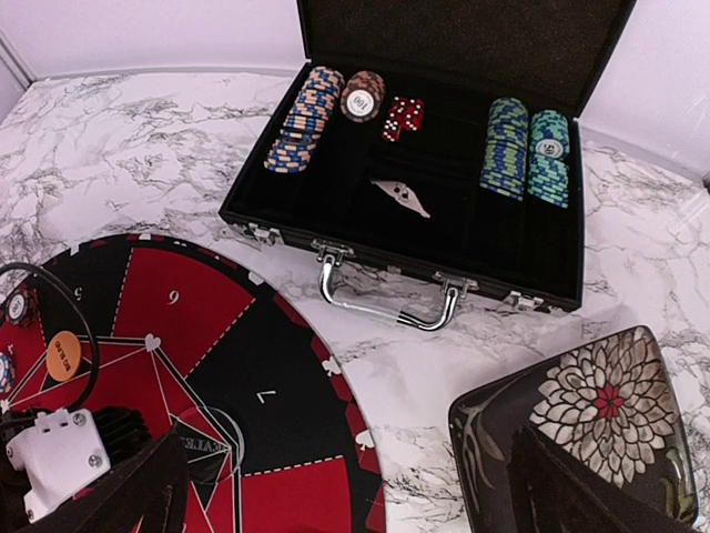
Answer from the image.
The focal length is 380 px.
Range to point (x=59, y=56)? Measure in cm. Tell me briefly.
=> Roughly 47.6 cm.
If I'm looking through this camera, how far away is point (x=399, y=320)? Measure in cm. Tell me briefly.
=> Roughly 28.1 cm from the viewpoint.
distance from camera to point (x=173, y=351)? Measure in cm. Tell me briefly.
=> 28.8 cm.
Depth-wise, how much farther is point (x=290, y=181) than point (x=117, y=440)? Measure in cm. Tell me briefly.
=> Approximately 16.1 cm.
